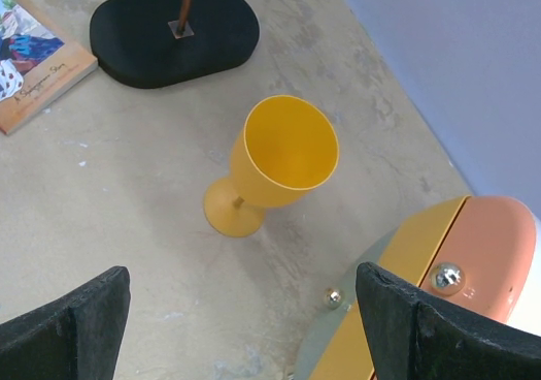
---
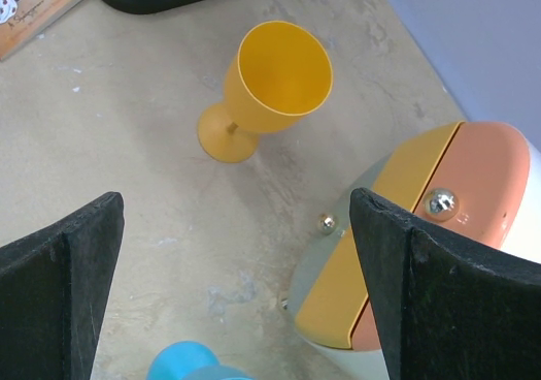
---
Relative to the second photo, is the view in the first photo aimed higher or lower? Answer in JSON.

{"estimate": "higher"}

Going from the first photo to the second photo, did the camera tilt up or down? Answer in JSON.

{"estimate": "down"}

